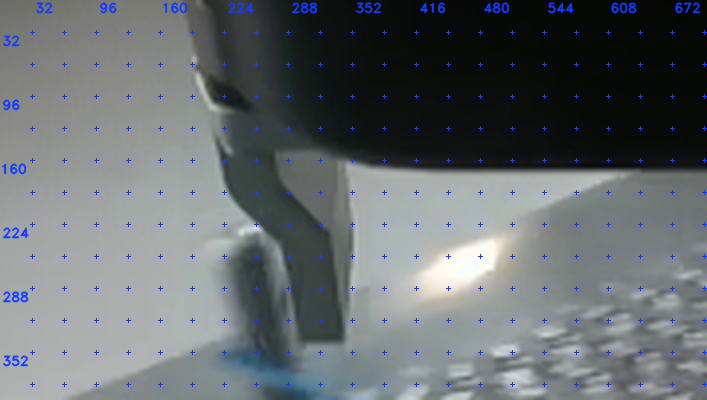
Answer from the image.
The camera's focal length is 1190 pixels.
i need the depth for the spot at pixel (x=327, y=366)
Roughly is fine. 42 centimeters, roughly.
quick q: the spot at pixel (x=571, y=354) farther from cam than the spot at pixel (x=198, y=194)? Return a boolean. false
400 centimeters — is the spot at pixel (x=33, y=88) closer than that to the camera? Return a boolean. true
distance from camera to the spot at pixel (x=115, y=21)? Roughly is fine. Around 181 centimeters.
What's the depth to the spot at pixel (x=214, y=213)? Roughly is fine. Its depth is about 150 centimeters.
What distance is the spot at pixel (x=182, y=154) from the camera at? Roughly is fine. Its depth is about 159 centimeters.
